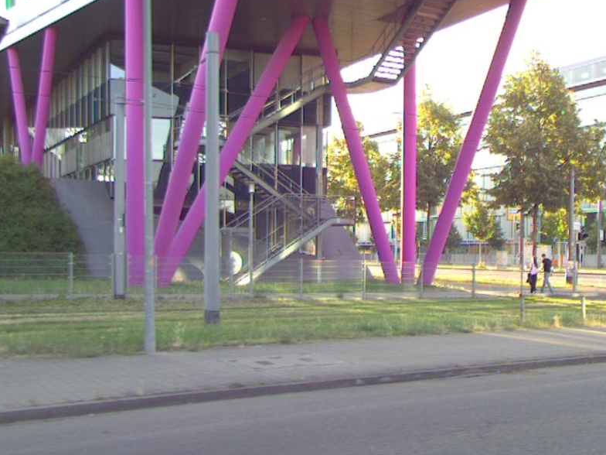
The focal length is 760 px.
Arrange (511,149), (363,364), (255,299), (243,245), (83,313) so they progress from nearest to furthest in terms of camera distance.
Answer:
1. (363,364)
2. (83,313)
3. (255,299)
4. (243,245)
5. (511,149)

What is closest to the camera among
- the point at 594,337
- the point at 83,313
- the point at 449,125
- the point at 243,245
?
the point at 594,337

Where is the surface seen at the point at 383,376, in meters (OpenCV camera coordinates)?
(1.12, 2.01, 10.51)

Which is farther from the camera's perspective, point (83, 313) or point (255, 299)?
point (255, 299)

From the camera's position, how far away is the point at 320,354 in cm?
1191

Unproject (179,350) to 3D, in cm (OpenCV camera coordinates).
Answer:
(-192, 186, 1195)

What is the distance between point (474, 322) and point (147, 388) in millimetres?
9316

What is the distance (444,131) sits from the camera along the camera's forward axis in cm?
5380

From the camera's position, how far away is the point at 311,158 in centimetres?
3808

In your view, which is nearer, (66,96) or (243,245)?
(243,245)

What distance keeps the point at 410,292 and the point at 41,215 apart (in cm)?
1736

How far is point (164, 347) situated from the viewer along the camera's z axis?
12.2m

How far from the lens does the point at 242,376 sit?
32.6 ft

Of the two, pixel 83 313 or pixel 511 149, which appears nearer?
pixel 83 313

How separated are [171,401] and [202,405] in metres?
0.48

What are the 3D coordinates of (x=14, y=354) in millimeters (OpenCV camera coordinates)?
(-4169, 1777, 11189)

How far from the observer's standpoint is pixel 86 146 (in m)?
42.6

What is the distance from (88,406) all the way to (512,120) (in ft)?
141

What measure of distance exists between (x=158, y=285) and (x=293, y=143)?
19.3m

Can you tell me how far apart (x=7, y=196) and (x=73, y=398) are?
29688mm

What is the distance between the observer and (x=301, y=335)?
14.0 metres

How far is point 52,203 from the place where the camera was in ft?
122

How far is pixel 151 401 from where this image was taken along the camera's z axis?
874cm
